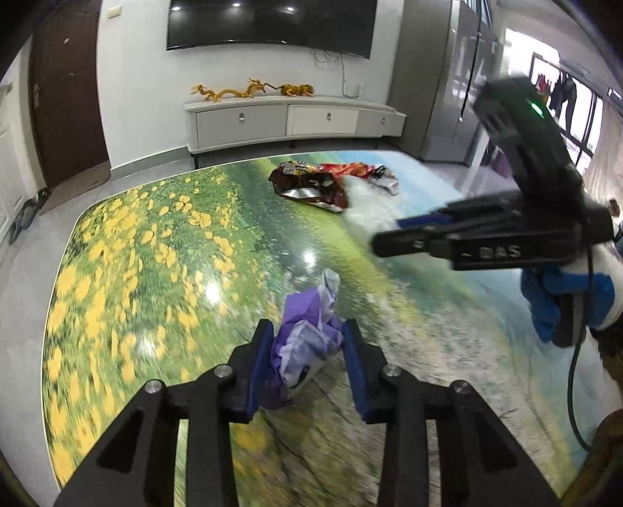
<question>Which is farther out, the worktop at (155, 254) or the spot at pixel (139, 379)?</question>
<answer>the worktop at (155, 254)</answer>
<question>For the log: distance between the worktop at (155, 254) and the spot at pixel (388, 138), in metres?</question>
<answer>2.442 m</answer>
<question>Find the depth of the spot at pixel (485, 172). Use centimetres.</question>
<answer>232.1 cm</answer>
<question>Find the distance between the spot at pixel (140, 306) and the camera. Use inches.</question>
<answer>5.7 in</answer>
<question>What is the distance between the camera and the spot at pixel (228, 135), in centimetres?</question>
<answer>124.6 cm</answer>
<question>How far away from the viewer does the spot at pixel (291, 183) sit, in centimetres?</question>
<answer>24.7 cm</answer>
